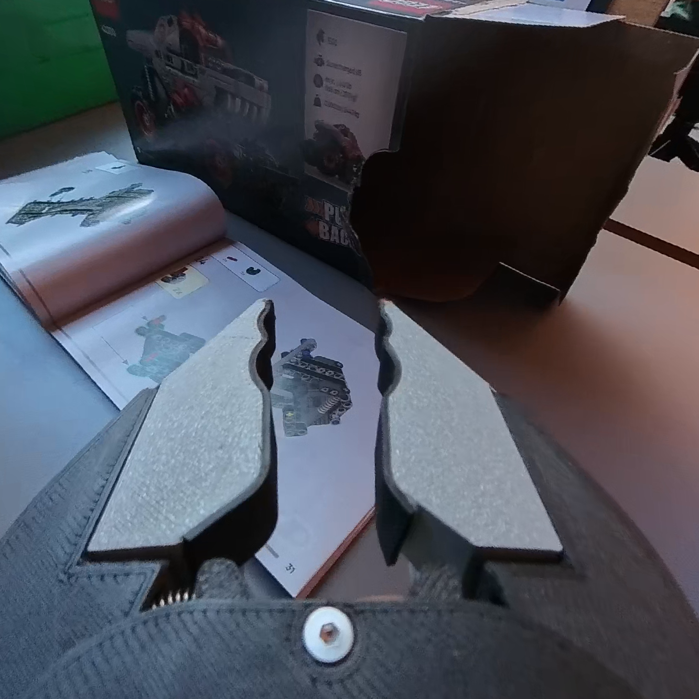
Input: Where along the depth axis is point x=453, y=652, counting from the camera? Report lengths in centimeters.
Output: Roughly 5 cm from the viewpoint.
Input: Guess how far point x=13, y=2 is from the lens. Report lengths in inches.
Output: I'd estimate 13 in.
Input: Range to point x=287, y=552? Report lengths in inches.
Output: Roughly 6 in.
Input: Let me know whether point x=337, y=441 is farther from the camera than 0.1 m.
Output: yep
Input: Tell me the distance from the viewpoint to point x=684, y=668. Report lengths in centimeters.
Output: Roughly 5 cm from the viewpoint.
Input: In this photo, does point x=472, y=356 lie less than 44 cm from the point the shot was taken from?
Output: yep
